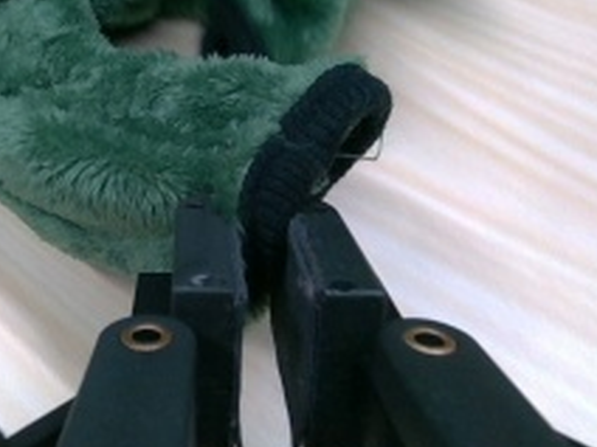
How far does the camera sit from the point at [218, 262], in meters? 0.078 m
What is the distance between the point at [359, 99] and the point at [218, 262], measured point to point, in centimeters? 3.6 cm
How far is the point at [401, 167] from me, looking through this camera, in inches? 7.1 in
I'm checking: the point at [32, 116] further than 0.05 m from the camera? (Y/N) Y
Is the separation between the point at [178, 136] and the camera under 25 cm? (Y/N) Y
